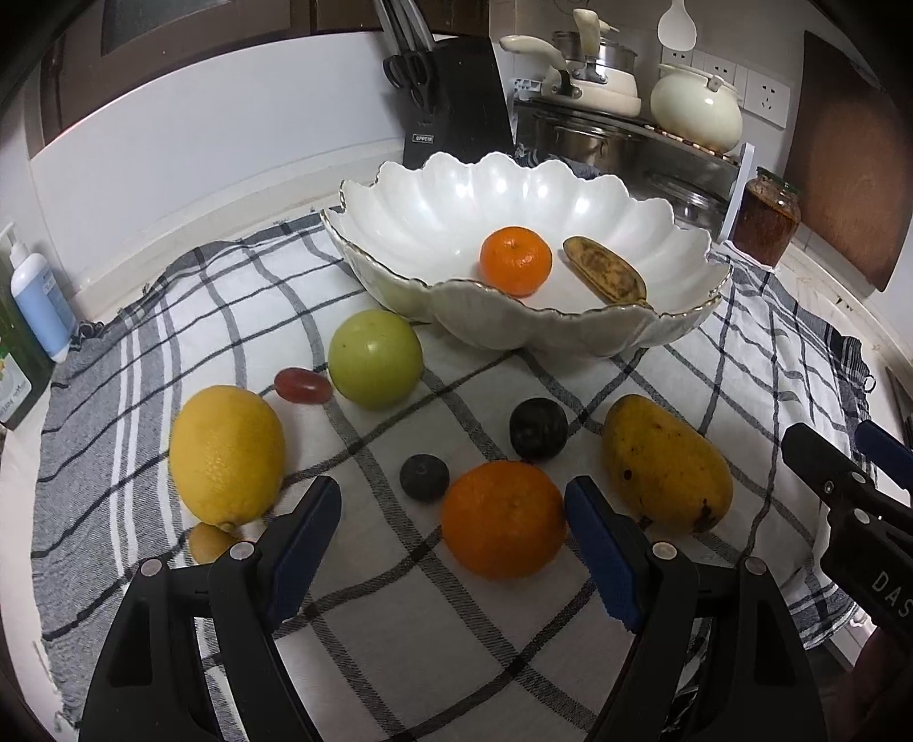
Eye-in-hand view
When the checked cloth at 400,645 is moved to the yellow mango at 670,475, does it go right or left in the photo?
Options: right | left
right
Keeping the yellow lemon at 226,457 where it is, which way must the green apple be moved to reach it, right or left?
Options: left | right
left
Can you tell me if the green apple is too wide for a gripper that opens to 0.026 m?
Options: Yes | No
Yes
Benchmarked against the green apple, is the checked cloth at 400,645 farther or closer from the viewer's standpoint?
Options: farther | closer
closer
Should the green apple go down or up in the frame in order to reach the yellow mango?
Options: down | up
down
